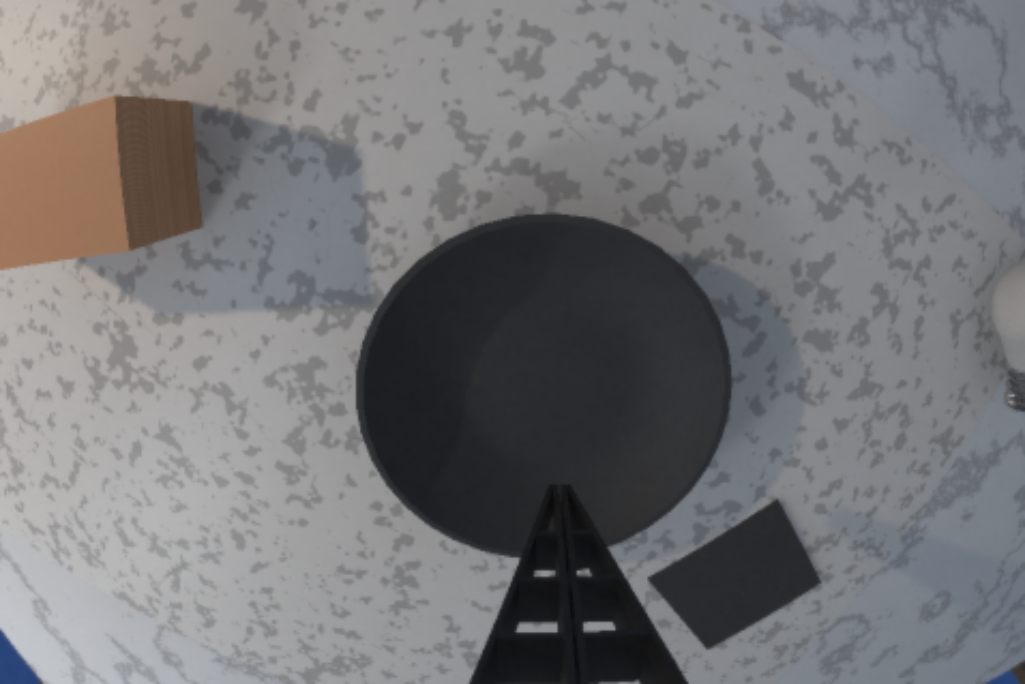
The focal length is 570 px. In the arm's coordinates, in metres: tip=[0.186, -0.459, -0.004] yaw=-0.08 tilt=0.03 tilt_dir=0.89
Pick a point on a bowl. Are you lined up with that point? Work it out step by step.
Bowl: at (543, 380)
Going straight down, the gripper lands at: (545, 391)
Gap right in the image ~ 0.000 m
Gap up in the image ~ 0.005 m
Image right, in the arm's axes = (cos(yaw), sin(yaw)) = (cos(-0.08), sin(-0.08)) = (0.997, -0.080)
Image up, in the arm's axes = (-sin(yaw), cos(yaw)) = (0.080, 0.997)
Move = gap right * image right + gap up * image up = 0.000 * (0.997, -0.080) + 0.005 * (0.080, 0.997) = (0.000, 0.005) m
Goal = tip + move = (0.186, -0.459) + (0.000, 0.005) = (0.186, -0.454) m
Distance to move = sqrt(0.000**2 + 0.005**2) = 0.005 m
Lined up (within 0.02 m)? 0.005 < 0.02, so yes
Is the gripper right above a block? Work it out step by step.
Block: at (84, 183)
Going straight down, the gripper lands at: (545, 391)
Gap right in the image ~ -0.162 m
Gap up in the image ~ 0.100 m
Image right, in the arm's axes = (cos(yaw), sin(yaw)) = (cos(-0.08), sin(-0.08)) = (0.997, -0.080)
Image up, in the arm's axes = (-sin(yaw), cos(yaw)) = (0.080, 0.997)
Move = gap right * image right + gap up * image up = -0.162 * (0.997, -0.080) + 0.100 * (0.080, 0.997) = (-0.154, 0.113) m
Goal = tip + move = (0.186, -0.459) + (-0.154, 0.113) = (0.032, -0.346) m
Distance to move = sqrt((-0.154)**2 + 0.113**2) = 0.191 m
Lined up (within 0.02 m)? 0.191 >= 0.02, so no
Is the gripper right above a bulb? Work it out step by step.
Bulb: at (1021, 335)
Going straight down, the gripper lands at: (545, 391)
Gap right in the image ~ 0.230 m
Gap up in the image ~ 0.031 m
Image right, in the arm's axes = (cos(yaw), sin(yaw)) = (cos(-0.08), sin(-0.08)) = (0.997, -0.080)
Image up, in the arm's axes = (-sin(yaw), cos(yaw)) = (0.080, 0.997)
Move = gap right * image right + gap up * image up = 0.230 * (0.997, -0.080) + 0.031 * (0.080, 0.997) = (0.232, 0.013) m
Goal = tip + move = (0.186, -0.459) + (0.232, 0.013) = (0.418, -0.446) m
Distance to move = sqrt(0.232**2 + 0.013**2) = 0.232 m
Lined up (within 0.02 m)? 0.232 >= 0.02, so no
